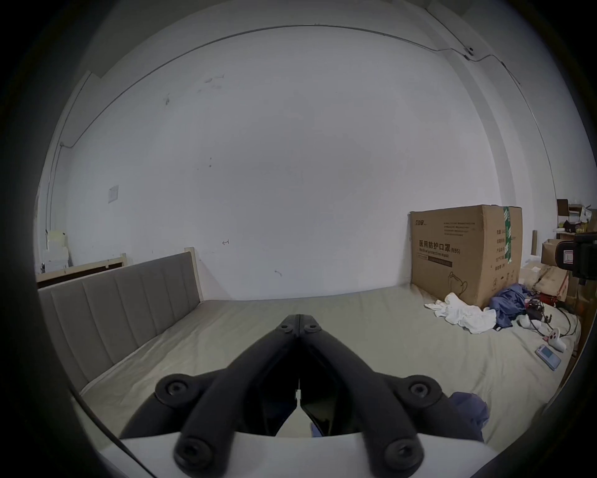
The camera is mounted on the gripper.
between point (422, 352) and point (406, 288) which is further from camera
Point (406, 288)

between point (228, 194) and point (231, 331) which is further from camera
Point (228, 194)

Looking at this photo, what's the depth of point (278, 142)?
Roughly 104.6 centimetres

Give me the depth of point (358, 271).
Roughly 109.2 centimetres

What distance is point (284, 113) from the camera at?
Roughly 102.7 centimetres

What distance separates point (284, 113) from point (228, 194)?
Roughly 68.7 centimetres

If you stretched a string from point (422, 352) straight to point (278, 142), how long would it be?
Roughly 131.6 centimetres

